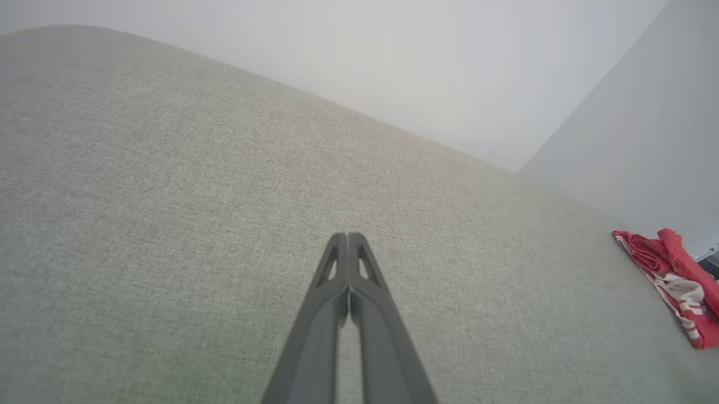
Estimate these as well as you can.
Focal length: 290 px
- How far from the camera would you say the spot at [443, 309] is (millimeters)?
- Approximately 222 mm
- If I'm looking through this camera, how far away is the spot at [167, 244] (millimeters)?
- Approximately 175 mm
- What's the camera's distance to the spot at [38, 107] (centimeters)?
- Approximately 20.7 cm
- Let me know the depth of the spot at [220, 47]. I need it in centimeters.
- Approximately 53.2 cm
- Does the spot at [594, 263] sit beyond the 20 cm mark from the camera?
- Yes
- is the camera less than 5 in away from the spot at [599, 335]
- No
